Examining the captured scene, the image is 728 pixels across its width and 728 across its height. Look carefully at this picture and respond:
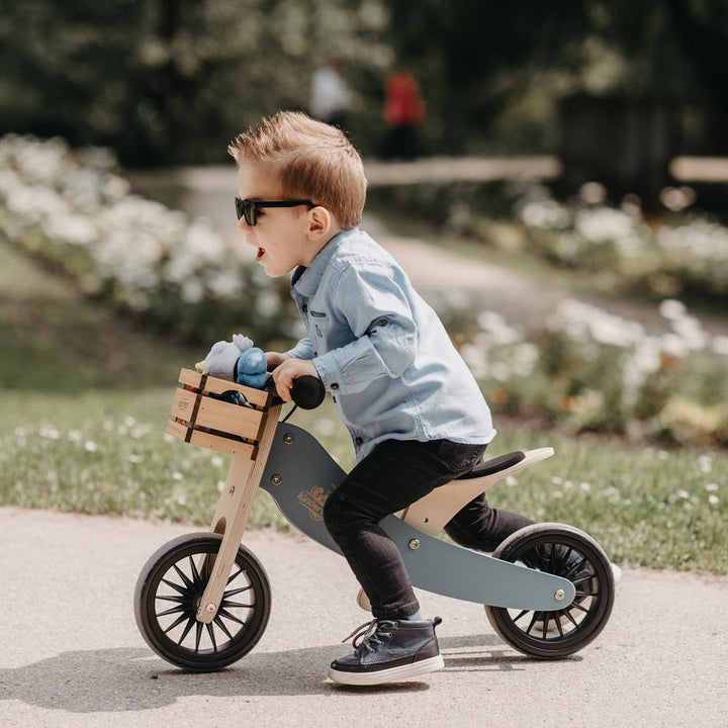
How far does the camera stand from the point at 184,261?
1888 centimetres

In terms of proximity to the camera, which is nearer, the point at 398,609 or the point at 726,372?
the point at 398,609

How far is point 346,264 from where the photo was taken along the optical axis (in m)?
5.93

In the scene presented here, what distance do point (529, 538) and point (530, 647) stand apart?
31 cm

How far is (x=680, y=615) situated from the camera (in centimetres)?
735

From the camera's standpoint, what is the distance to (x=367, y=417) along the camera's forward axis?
6.12 m

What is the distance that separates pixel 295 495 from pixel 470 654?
0.79 metres

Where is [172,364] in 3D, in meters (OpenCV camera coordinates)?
(-1.42, 0.00, 17.23)

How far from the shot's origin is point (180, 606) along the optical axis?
251 inches

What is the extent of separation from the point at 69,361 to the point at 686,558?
9562 millimetres

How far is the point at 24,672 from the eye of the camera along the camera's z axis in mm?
6254

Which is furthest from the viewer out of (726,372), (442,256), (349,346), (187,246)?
(442,256)

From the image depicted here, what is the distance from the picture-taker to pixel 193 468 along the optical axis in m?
9.99

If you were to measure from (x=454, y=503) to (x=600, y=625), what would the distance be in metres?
0.57

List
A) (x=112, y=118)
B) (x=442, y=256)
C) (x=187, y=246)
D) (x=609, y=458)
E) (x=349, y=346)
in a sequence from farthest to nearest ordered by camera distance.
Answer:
(x=112, y=118) → (x=442, y=256) → (x=187, y=246) → (x=609, y=458) → (x=349, y=346)

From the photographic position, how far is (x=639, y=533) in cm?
871

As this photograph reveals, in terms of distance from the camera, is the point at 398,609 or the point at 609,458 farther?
the point at 609,458

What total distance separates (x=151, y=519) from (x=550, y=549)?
2.68 metres

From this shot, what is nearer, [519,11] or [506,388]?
[506,388]

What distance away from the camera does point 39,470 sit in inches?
388

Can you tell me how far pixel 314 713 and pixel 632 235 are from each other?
20014 millimetres

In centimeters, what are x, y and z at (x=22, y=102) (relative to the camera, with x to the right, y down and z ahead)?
(-630, -483, 4301)

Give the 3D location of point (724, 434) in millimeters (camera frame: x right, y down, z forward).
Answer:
(2080, 405, 13437)
